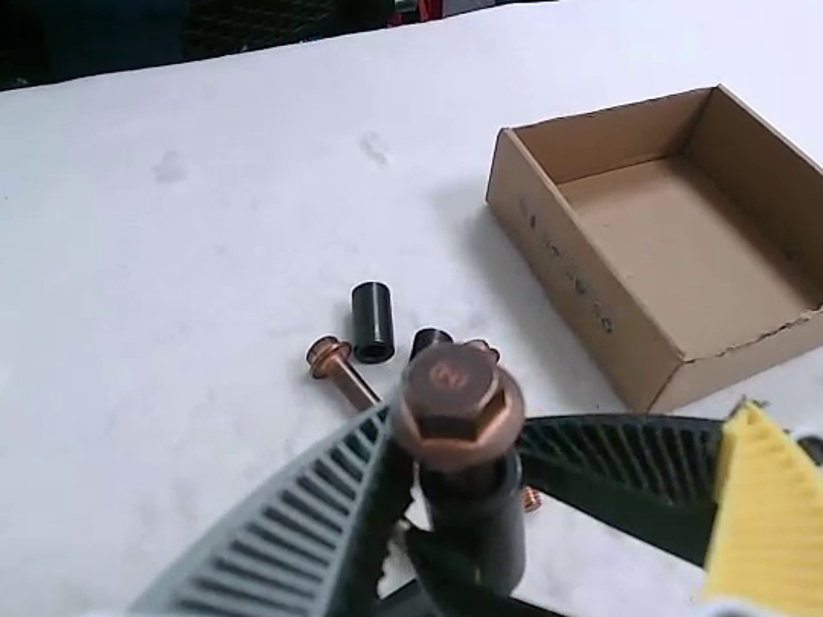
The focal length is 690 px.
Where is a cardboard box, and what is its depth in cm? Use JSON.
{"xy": [573, 278], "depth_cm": 36.5}
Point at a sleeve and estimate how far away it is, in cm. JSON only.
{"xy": [486, 515], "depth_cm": 13.0}
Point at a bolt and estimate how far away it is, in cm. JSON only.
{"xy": [454, 396], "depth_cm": 12.1}
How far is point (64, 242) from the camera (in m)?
0.38
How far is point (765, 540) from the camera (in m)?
0.09
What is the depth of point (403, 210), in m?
0.42
